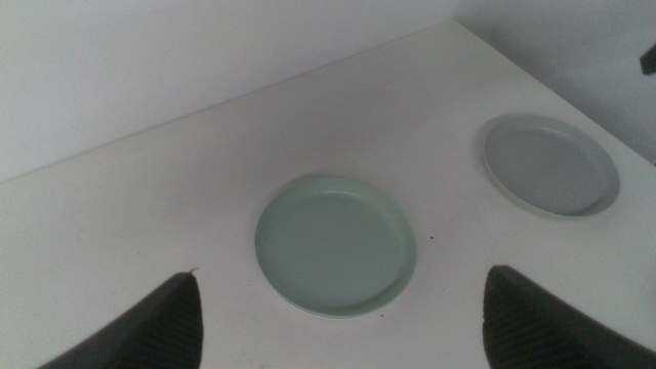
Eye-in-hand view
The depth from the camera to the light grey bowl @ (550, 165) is 64.4 cm.
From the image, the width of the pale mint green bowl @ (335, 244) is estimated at 18.2 cm.
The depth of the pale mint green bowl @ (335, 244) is 54.0 cm.
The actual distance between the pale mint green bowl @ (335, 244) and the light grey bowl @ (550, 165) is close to 33.0 cm.
